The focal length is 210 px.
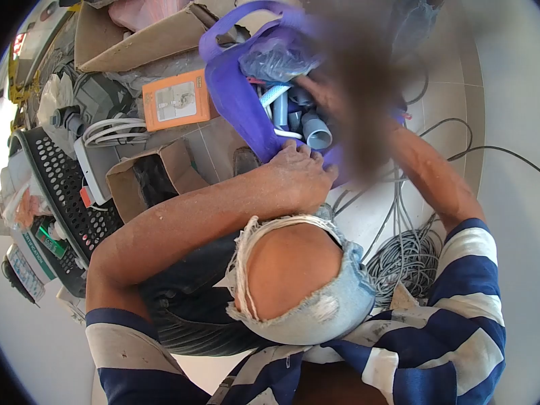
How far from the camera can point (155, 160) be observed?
1.542 ft

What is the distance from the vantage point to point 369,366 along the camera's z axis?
4.97 inches

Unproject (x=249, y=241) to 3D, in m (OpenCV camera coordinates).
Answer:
(-0.019, 0.036, 0.189)

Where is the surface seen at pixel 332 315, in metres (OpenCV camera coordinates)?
(0.044, 0.082, 0.129)

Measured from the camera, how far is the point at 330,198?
0.565 metres

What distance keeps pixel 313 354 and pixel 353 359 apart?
0.050 meters

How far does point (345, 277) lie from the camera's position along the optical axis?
139 mm

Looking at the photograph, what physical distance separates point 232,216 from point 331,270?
0.341ft

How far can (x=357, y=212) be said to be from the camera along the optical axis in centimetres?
59.4

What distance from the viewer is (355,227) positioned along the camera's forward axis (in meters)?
0.622

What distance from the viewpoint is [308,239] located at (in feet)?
0.500

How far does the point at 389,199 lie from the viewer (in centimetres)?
55.9

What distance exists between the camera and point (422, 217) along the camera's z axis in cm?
59.5

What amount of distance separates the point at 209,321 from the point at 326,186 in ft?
0.878

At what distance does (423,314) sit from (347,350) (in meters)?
0.104

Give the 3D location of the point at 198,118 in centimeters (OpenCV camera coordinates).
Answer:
(-14.8, -16.9, 38.1)

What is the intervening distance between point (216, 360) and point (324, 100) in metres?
0.481
